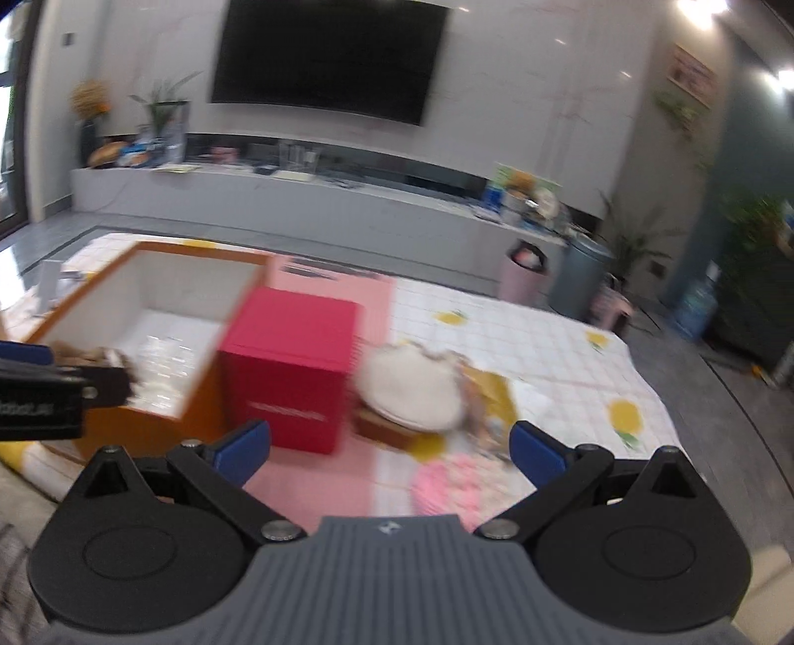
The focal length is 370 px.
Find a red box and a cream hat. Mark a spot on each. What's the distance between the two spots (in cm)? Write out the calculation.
Red box: pixel (291, 364), depth ≈ 28.9 cm
Cream hat: pixel (412, 387), depth ≈ 40.5 cm
Gap across the image ≈ 10.8 cm
Depth gap = 40.5 - 28.9 = 11.6 cm
Distance = sqrt(gap across the image^2 + depth gap^2) = sqrt(10.8^2 + 11.6^2) = 15.8 cm
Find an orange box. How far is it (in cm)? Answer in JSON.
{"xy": [114, 422], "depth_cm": 21.9}
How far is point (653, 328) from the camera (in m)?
1.948
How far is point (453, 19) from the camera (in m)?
1.367
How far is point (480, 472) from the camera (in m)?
0.333
